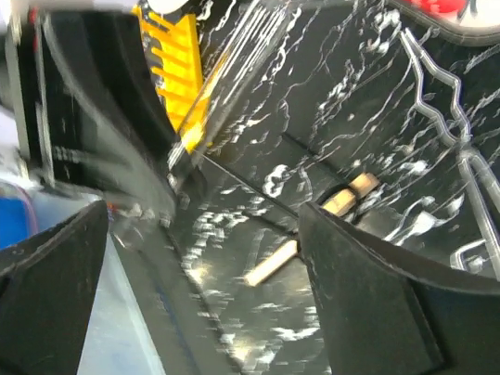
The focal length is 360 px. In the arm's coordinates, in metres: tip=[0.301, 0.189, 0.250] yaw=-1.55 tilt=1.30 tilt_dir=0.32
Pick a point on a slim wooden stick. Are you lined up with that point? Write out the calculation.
Slim wooden stick: at (339, 203)
Going straight down, the gripper lands at: (413, 239)
Offset right in the picture ~ -0.053 m
Offset up in the picture ~ 0.036 m
Picture right, in the arm's axes = (cos(yaw), sin(yaw)) = (cos(-1.55), sin(-1.55)) = (0.021, -1.000)
Picture up, in the arm's axes = (-sin(yaw), cos(yaw)) = (1.000, 0.021)
Move = offset right * picture right + offset up * picture up = -0.053 * (0.021, -1.000) + 0.036 * (1.000, 0.021) = (0.035, 0.054) m
Goal = tip + move = (0.301, 0.189) + (0.035, 0.054) = (0.336, 0.243) m
Length of the move = sqrt(0.035**2 + 0.054**2) = 0.064 m
Lined up (within 0.02 m)? 0.064 >= 0.02, so no
